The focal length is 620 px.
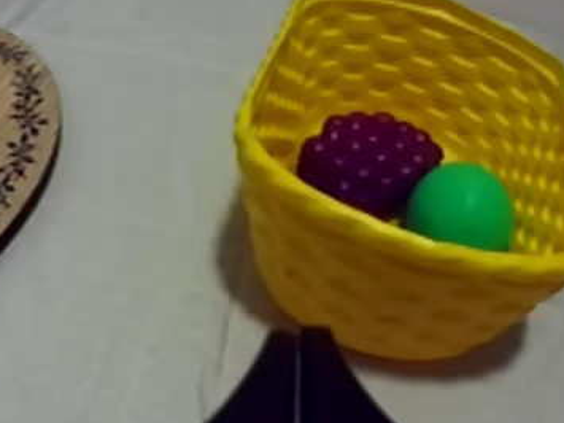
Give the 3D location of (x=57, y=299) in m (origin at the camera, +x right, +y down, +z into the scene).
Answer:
(-0.116, 0.045, 0.303)

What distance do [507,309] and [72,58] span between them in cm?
35.6

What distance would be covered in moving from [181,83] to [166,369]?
0.229 meters

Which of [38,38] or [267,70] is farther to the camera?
[38,38]

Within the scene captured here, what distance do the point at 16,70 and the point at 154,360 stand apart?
242mm

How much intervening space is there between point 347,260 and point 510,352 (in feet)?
0.473

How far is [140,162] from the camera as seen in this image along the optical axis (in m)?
0.380

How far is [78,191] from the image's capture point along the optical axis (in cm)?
35.5

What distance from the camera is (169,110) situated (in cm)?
42.0

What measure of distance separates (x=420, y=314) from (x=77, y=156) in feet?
0.764

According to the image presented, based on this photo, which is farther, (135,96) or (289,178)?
(135,96)

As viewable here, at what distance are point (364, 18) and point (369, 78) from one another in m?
0.043

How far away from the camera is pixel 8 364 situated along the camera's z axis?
0.894ft

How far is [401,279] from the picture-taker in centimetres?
24.7

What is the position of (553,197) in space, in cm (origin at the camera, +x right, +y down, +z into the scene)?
(15.3, -0.8, 32.6)

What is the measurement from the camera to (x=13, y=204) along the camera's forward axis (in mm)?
322

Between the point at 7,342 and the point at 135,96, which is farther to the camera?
the point at 135,96

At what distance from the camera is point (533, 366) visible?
32.4 cm

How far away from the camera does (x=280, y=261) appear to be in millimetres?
285

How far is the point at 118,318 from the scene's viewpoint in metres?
0.303

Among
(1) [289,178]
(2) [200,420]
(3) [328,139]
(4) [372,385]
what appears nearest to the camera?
(1) [289,178]

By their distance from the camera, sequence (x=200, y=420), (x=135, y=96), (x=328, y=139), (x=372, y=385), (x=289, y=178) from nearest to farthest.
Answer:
(x=289, y=178) → (x=200, y=420) → (x=372, y=385) → (x=328, y=139) → (x=135, y=96)

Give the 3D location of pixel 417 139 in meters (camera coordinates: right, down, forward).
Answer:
(0.083, -0.044, 0.371)
